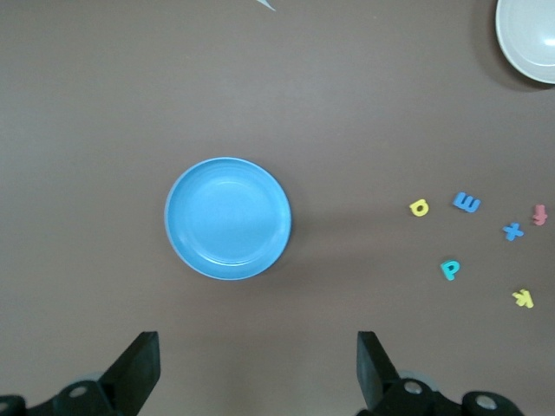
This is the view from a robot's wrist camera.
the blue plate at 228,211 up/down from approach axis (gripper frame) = 0.029 metres up
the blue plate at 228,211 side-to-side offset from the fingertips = 0.074 metres to the left
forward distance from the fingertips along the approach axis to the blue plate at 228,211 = 0.383 metres
